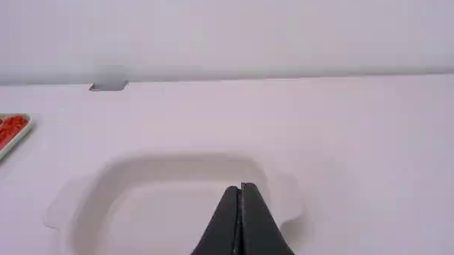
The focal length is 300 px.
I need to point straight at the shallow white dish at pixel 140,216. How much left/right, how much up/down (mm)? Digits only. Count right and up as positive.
(-107, -185)

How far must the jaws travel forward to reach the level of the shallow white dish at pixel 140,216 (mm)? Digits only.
155

